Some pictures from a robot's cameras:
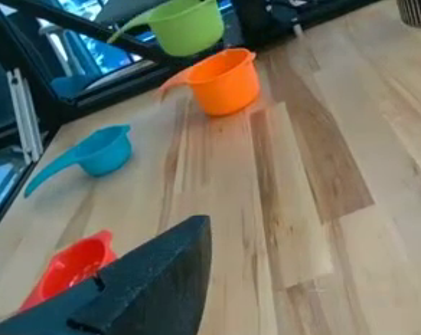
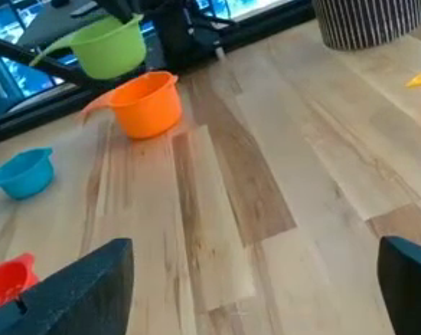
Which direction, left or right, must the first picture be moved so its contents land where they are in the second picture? left
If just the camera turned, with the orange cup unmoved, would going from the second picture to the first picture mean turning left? yes
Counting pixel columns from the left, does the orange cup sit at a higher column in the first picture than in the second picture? yes
